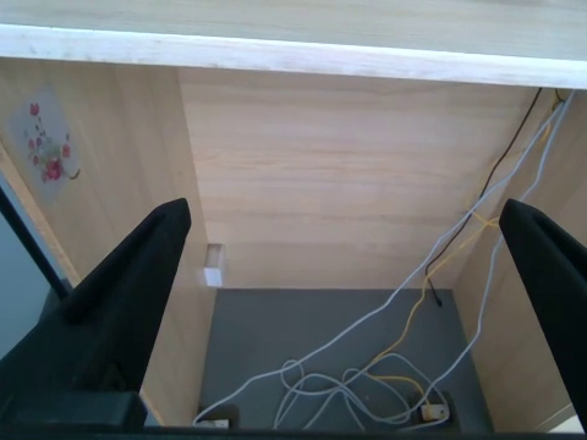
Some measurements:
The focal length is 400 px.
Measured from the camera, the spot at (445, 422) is 99.9 centimeters away.
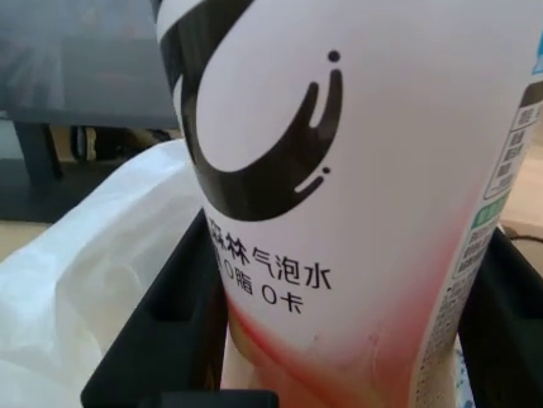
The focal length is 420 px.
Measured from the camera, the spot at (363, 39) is 5.1 centimeters away.
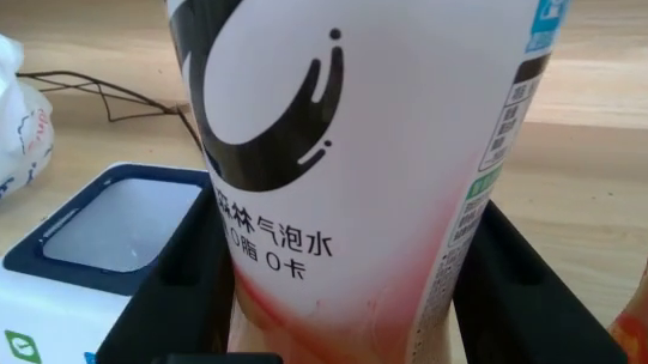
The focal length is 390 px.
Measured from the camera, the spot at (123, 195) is 21.9 centimeters away.
